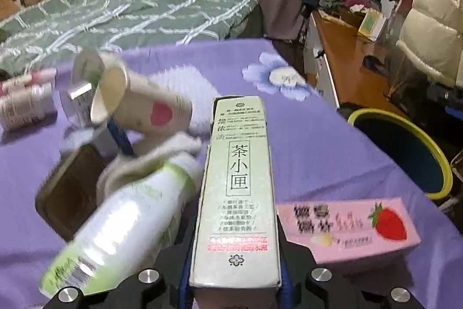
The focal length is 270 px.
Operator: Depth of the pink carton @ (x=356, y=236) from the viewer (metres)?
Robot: 0.172
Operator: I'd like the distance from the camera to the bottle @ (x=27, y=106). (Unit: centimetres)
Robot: 26.5
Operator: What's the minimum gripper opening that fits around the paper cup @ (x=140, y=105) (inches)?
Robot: 1.8
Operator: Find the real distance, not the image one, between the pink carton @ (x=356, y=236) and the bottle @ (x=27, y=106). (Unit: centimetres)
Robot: 38.5
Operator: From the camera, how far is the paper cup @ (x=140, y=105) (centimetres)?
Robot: 20.9
